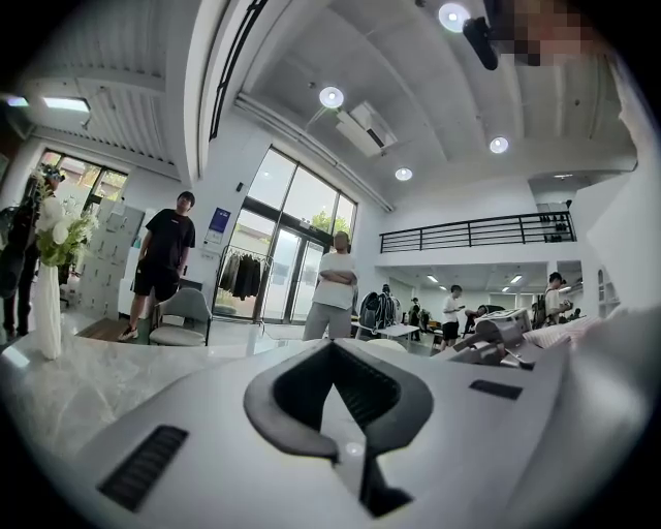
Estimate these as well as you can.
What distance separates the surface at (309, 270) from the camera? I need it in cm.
433.0 centimetres
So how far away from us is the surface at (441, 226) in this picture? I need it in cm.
416.9 centimetres
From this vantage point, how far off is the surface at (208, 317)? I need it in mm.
1142 millimetres
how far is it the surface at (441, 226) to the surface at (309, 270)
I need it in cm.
424.5 centimetres
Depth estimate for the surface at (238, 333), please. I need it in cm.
253.8 centimetres
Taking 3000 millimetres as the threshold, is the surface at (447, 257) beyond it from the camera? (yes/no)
yes
